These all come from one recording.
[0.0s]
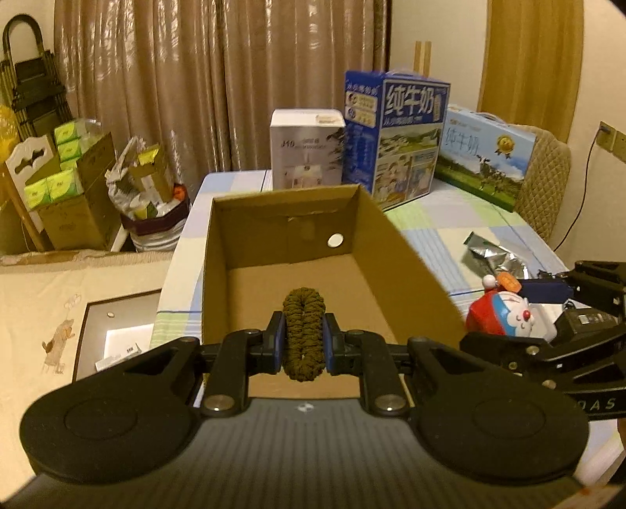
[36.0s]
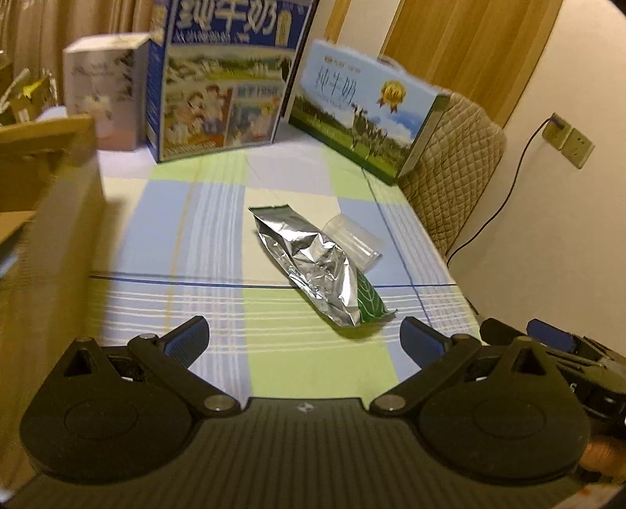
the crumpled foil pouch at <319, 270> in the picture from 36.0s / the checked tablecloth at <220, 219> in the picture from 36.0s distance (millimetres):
147
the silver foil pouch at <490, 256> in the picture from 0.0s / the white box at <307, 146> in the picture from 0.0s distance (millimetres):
378
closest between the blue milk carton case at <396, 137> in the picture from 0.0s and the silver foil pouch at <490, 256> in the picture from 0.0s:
silver foil pouch
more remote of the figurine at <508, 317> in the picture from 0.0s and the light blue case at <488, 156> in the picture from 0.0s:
light blue case
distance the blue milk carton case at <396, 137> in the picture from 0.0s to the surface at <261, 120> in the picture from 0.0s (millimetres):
1137
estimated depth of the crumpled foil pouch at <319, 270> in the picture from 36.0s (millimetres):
305
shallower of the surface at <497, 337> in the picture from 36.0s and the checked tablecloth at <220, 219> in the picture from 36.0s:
surface at <497, 337> in the picture from 36.0s
